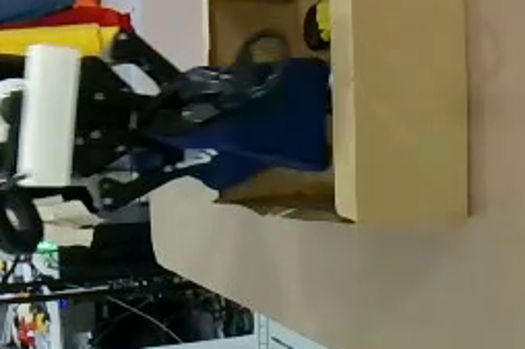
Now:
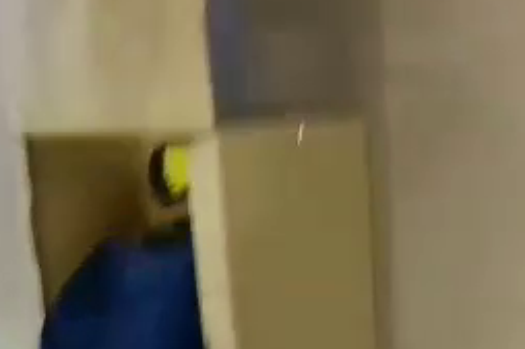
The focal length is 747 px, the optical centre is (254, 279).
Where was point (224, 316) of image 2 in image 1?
[346, 38]
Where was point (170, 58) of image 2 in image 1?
out of view
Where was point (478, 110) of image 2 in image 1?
out of view
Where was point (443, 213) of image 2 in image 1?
out of view
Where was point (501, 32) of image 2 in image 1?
out of view
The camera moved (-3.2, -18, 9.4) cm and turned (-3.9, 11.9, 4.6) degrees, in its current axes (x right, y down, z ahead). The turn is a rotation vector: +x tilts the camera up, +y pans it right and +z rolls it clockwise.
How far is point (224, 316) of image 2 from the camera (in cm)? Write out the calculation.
Match in image 1: (346, 38)
Lens distortion: too large to triangulate
Depth ≈ 30.3 cm
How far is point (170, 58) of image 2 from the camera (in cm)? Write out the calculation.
Match in image 1: out of view, so can't triangulate
Depth ≈ 30.4 cm
